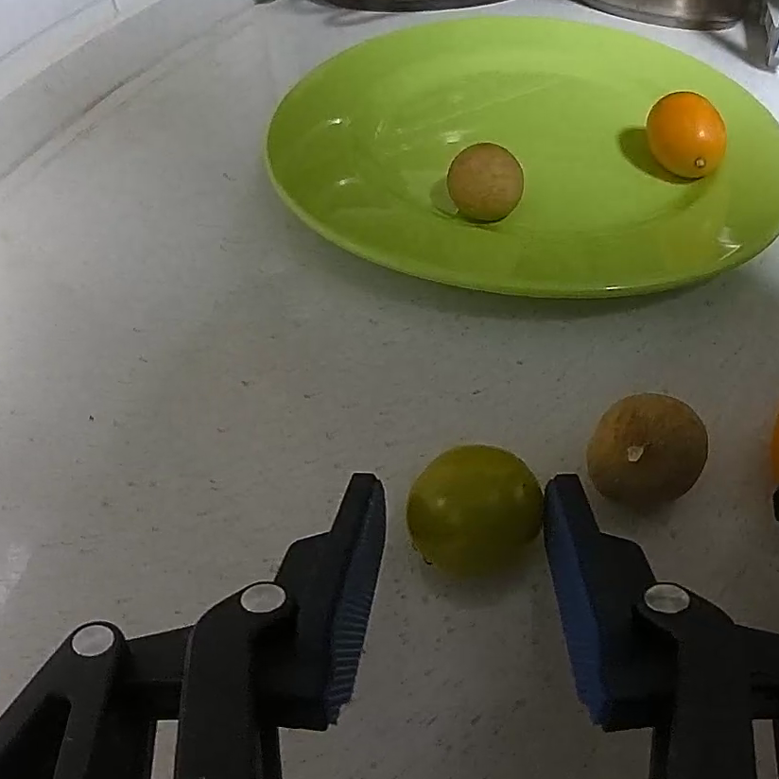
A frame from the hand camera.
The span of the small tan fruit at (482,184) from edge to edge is 0.026 m.
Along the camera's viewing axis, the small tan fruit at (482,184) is 0.186 m out.
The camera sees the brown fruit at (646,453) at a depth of 0.122 m.
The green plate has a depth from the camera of 0.237 m.
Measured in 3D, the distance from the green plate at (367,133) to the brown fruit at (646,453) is 0.181 m.
